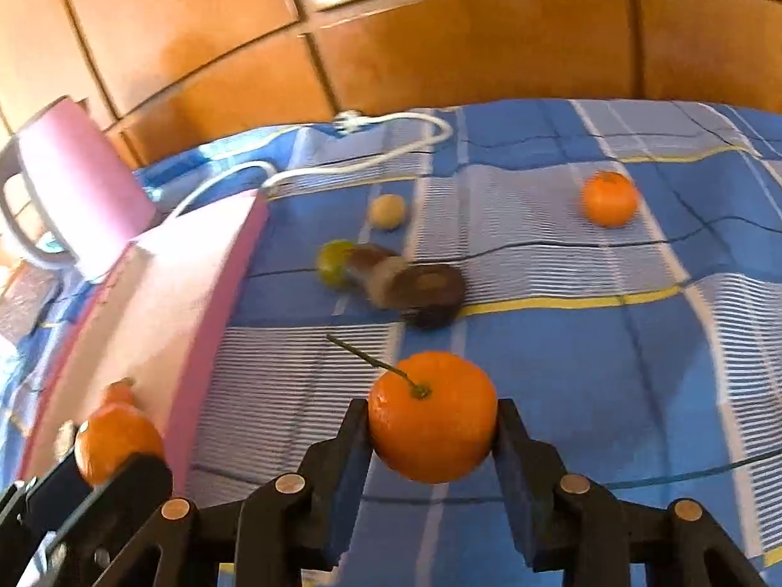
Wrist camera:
Input: If a scanner read this picture from top to bottom, which of the orange @ x=433, y=438 or the pale yellow ball would get scanned first?
Options: the orange | the pale yellow ball
Output: the pale yellow ball
Input: In a selfie-style mirrored version of this photo, is the blue checked cloth @ x=744, y=349 on the right side?
Options: yes | no
Output: no
